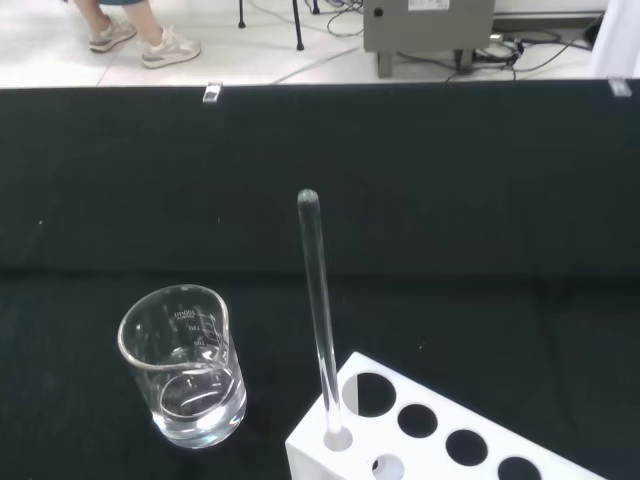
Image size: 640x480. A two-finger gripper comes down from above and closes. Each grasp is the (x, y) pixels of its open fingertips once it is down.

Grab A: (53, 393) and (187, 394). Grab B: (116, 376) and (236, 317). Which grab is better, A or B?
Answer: B

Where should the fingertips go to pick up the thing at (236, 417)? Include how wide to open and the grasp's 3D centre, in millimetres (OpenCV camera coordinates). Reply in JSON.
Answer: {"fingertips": [[113, 379], [248, 328]], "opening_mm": 89, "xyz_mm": [-90, 73, 397]}

